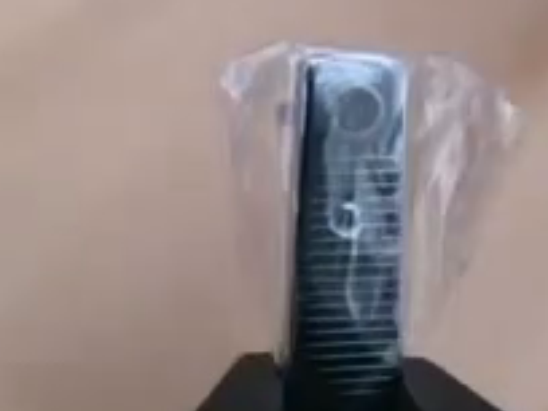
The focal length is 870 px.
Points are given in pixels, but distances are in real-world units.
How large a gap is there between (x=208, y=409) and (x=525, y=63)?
10.9 centimetres

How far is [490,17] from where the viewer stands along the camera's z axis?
6.66 inches

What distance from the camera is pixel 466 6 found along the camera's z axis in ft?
0.55

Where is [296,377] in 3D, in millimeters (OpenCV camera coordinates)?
(3, 19, 95)

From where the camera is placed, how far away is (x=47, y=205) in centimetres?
14.5

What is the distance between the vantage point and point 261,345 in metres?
0.15

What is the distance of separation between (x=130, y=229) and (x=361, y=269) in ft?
0.20

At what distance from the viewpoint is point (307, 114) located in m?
0.10

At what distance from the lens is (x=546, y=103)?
16.8cm

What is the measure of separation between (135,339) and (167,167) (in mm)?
30

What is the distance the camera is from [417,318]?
0.507 ft

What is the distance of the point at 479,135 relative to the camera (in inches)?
6.45

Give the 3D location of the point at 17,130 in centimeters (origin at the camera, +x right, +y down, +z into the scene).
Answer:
(-4.3, -1.2, 14.6)

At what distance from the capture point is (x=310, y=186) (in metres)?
0.10

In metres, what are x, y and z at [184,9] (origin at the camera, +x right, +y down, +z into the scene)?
(-0.016, -0.035, 0.157)
